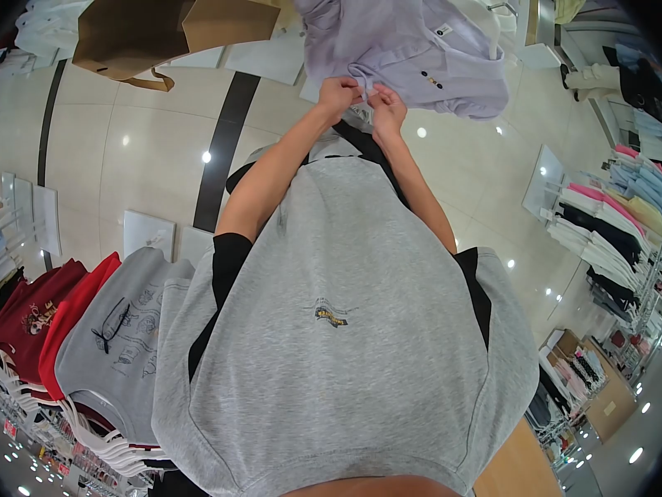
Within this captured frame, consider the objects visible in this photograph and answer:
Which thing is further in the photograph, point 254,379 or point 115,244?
point 115,244

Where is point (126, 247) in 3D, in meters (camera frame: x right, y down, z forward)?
(-1.358, -0.021, 1.290)

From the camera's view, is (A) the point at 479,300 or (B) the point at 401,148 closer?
(A) the point at 479,300

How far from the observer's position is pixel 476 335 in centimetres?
20.1

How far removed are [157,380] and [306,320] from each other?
161 millimetres

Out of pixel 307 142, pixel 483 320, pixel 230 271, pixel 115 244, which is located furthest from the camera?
pixel 115 244

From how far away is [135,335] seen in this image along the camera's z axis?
500 mm

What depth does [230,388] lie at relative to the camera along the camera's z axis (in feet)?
0.566

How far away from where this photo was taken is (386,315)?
0.213 metres

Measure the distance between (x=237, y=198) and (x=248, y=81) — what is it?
1.138 meters

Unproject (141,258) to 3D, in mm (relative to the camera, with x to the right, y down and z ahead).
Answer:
(-672, 30, 720)

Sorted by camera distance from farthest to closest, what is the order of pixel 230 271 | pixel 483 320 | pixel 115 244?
1. pixel 115 244
2. pixel 230 271
3. pixel 483 320

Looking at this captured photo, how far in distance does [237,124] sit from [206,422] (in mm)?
1365

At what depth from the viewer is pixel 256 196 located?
13.77 inches

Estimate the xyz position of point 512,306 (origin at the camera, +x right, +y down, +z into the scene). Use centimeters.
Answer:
(21.6, 6.6, 23.8)

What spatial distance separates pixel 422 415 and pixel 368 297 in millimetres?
118

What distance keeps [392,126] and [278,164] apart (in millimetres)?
229

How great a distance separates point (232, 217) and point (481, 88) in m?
0.472

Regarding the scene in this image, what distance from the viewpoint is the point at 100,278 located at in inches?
21.43

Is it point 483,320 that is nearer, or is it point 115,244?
point 483,320

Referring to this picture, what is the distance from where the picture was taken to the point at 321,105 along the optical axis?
389mm

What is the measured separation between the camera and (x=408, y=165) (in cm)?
43.3

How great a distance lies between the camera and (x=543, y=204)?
1.572 metres
